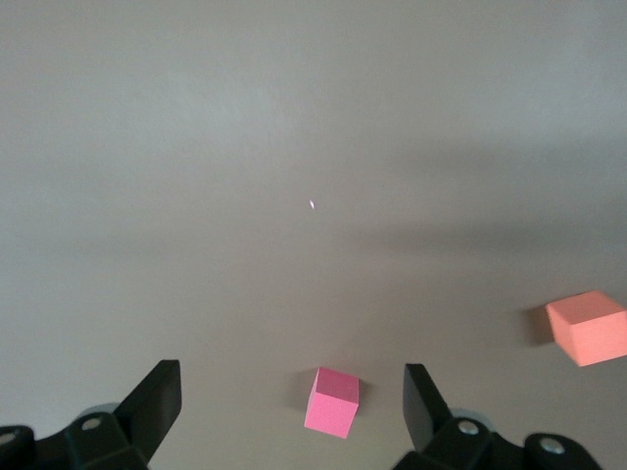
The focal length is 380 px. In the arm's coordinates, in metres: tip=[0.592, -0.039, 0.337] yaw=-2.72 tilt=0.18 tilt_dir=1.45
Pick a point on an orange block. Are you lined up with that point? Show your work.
Orange block: at (589, 326)
Spot straight below the gripper: (331, 226)
Offset right in the image ≈ 0.301 m
Offset up in the image ≈ -0.110 m
Image right, in the arm's axes = (cos(yaw), sin(yaw)) = (cos(-2.72), sin(-2.72)) = (-0.912, -0.409)
Image up, in the arm's axes = (-sin(yaw), cos(yaw)) = (0.409, -0.912)
Move = offset right × image right + offset up × image up = 0.301 × (-0.912, -0.409) + (-0.110) × (0.409, -0.912) = (-0.320, -0.023) m
Goal = tip + move = (0.592, -0.039) + (-0.320, -0.023) = (0.272, -0.062) m
Distance to move = √((-0.320)² + (-0.023)²) = 0.321 m
Lined up (within 0.02 m)? 0.321 ≥ 0.02, so no
